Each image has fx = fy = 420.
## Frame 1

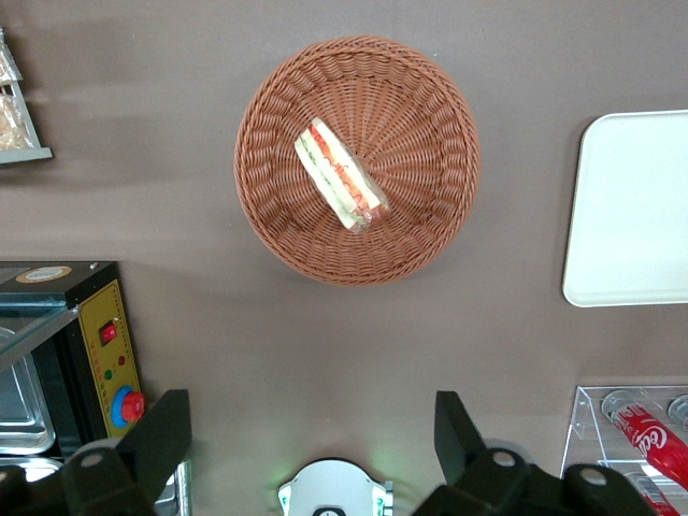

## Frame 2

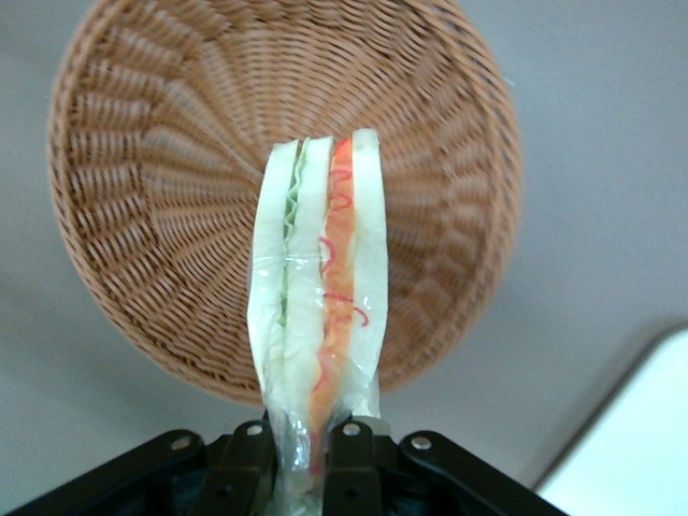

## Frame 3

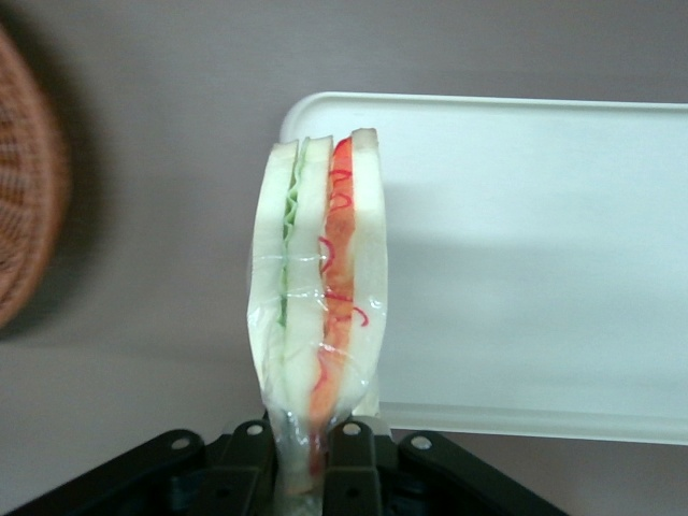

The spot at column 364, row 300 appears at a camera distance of 13.4 cm.
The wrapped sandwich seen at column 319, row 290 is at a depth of 13.5 cm.
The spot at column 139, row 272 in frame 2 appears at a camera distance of 30.3 cm.
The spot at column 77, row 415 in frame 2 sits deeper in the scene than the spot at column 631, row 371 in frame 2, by 7.2 cm.
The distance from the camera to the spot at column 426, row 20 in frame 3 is 28.5 cm.
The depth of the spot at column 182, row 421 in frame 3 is 37.4 cm.
